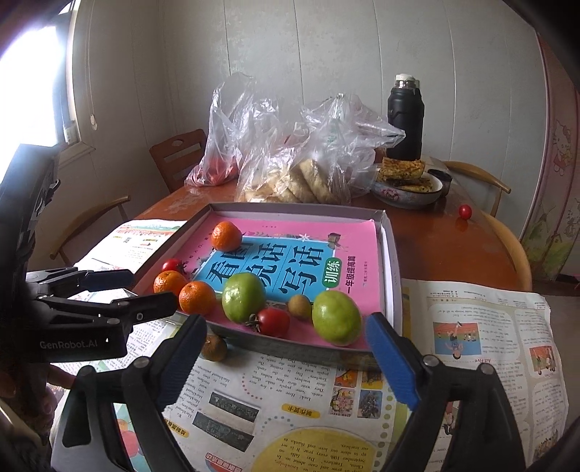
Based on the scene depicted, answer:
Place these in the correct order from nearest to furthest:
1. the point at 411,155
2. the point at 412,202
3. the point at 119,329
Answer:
the point at 119,329, the point at 412,202, the point at 411,155

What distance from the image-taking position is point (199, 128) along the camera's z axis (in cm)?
114.1

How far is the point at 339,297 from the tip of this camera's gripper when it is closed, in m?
0.066

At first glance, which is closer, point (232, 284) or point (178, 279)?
point (232, 284)

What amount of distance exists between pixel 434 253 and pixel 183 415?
37.2 centimetres

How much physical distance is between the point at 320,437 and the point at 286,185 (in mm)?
333

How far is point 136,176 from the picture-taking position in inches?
38.79

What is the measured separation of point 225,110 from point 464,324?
0.593 m

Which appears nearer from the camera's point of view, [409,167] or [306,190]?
[306,190]

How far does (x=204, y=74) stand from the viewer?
912 millimetres

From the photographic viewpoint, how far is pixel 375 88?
2.589 feet

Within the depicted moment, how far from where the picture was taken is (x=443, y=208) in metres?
0.394

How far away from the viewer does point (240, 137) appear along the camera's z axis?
45.9 centimetres

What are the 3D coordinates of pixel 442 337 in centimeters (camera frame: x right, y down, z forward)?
(16.1, 8.7, 17.8)

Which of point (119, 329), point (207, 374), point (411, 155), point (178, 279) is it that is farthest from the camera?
point (411, 155)

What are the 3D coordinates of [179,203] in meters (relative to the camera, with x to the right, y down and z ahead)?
(-0.283, -0.132, 0.522)

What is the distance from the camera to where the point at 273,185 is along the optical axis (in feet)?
1.195

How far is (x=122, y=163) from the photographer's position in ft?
2.867

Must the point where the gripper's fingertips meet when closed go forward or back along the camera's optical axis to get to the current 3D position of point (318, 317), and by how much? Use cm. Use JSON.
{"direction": "forward", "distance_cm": 4.8}

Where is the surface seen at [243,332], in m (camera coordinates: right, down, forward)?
(-0.036, 0.064, 0.171)

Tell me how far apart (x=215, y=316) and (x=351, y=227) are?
225mm

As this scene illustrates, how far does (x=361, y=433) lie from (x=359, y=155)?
404 mm

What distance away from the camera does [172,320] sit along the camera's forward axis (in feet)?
0.692

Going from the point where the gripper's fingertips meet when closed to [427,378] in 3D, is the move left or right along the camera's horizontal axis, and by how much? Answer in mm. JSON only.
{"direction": "right", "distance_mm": 49}

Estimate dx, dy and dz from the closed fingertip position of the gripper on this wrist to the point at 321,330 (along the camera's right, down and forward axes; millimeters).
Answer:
(27, 26, 44)

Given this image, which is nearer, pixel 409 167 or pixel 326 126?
pixel 326 126

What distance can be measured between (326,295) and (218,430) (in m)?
0.150
